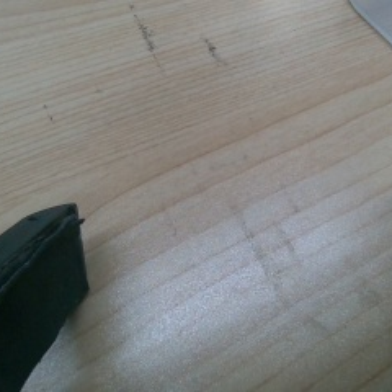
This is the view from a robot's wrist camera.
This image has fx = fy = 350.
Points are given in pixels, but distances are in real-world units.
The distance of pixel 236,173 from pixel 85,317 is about 5.8cm.
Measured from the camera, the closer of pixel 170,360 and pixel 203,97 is pixel 170,360.
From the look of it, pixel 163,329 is 9.1cm from the camera.
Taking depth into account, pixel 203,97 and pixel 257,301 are 7.1cm apart.
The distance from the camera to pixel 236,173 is 10.9cm.
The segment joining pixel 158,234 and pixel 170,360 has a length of 3.3cm.
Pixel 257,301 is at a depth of 9.2cm.
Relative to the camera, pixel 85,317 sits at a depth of 9.3cm.
